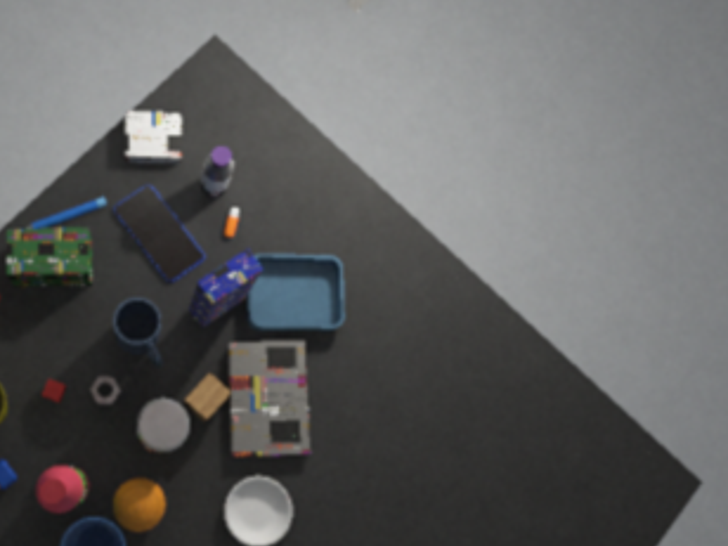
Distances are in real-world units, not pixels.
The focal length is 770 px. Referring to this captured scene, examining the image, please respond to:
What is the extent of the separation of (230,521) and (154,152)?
59.4cm

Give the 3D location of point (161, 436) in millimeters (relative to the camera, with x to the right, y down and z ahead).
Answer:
(-280, 228, 1028)

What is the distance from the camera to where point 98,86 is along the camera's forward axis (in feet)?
6.984

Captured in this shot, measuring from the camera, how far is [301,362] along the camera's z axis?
47.41 inches

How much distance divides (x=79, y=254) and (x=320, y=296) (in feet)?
1.293

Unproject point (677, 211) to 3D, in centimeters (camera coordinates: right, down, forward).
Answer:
(93.8, -18.1, 256.5)

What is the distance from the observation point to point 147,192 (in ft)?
3.983

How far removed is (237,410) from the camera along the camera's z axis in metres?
1.156

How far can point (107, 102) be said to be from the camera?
212.4 cm

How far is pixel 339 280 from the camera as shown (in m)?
1.254

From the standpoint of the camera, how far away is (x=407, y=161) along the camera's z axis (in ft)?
7.701

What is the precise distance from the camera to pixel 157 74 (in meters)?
2.189

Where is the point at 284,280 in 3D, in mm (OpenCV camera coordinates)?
(-130, 12, 1250)

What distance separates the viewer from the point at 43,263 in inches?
42.05

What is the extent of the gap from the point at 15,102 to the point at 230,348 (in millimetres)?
1304
